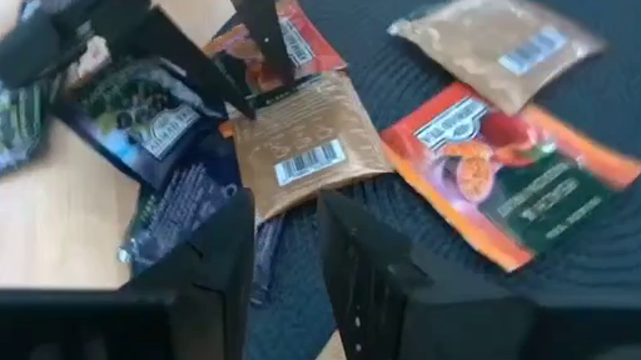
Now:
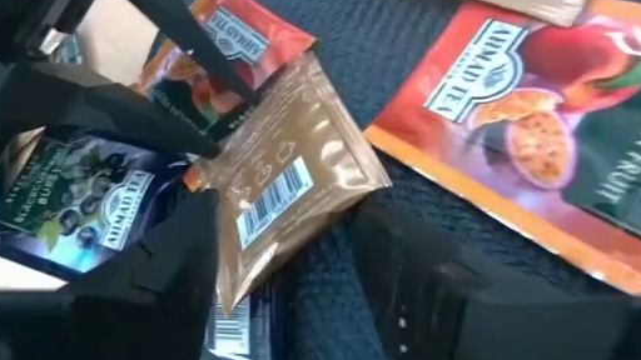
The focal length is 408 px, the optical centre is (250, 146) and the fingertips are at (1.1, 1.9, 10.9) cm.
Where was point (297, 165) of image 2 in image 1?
[333, 144]
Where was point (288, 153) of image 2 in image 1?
[326, 134]
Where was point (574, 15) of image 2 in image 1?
[515, 111]
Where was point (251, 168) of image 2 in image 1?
[289, 135]
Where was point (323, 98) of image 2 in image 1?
[356, 107]
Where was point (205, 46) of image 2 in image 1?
[277, 41]
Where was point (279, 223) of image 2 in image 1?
[315, 175]
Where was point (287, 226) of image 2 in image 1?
[321, 179]
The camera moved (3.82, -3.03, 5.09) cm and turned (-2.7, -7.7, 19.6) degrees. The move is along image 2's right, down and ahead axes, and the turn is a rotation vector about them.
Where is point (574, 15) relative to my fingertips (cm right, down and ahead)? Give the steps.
Match in image 1: (515, 111)
Lens distortion: small
With the camera's turn undone = (515, 111) rotated by (2.7, 7.7, -19.6) degrees = (568, -20)
Parallax in y = -20 − 15 = -35 px
Pixels from centre = -20 − 146 = -166 px
Depth = (focal length × move down − pixels from centre × move ahead) / parallax = (408 × (-3.03) − (-166) × 5.09) / (-35) = (-1236.24 − (-844.94)) / (-35) = -391.3 / (-35) = 11.2 cm
Right of the camera = (x − centre x) × depth / focal length = (574 − 250) × 11.2 / 408 = 8.9 cm
Down from the camera = (y − centre y) × depth / focal length = (15 − 146) × 11.2 / 408 = -3.6 cm
From the fingertips = (right, down, depth) − fingertips = (8.9, -3.6, 11.2) − (1.1, 1.9, 10.9) = (7.8, -5.5, 0.3) cm
Between the fingers? no
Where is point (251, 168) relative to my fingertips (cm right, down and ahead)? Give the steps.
Match in image 1: (289, 135)
Lens distortion: small
With the camera's turn undone = (289, 135) rotated by (2.7, 7.7, -19.6) degrees = (335, 93)
Parallax in x = 335 − 251 = 84 px
Pixels from centre = 335 − 250 = 85 px
Depth = (focal length × move right − pixels from centre × move ahead) / parallax = (408 × 3.82 − 85 × 5.09) / 84 = (1558.56 − 432.65) / 84 = 1125.91 / 84 = 13.4 cm
Right of the camera = (x − centre x) × depth / focal length = (251 − 250) × 13.4 / 408 = 0.0 cm
Down from the camera = (y − centre y) × depth / focal length = (168 − 146) × 13.4 / 408 = 0.7 cm
From the fingertips = (right, down, depth) − fingertips = (0.0, 0.7, 13.4) − (1.1, 1.9, 10.9) = (-1.1, -1.2, 2.5) cm
Between the fingers? no
